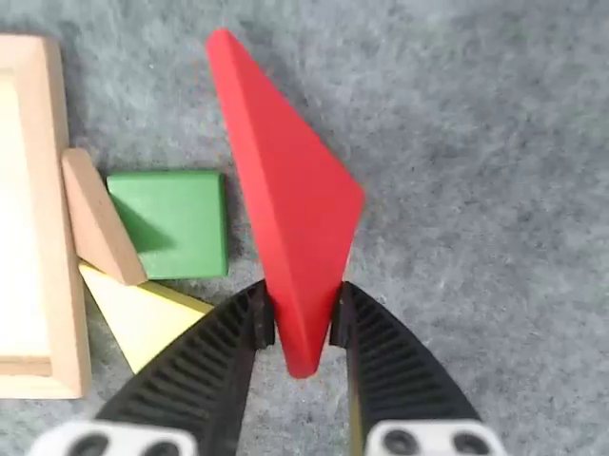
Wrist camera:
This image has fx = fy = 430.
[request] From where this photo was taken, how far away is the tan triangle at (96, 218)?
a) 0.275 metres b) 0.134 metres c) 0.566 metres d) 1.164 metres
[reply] b)
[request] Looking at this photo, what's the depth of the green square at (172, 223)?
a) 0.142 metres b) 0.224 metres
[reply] a)
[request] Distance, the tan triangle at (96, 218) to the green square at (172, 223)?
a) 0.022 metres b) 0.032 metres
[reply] a)
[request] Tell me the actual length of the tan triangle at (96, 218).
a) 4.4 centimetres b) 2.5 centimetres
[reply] a)
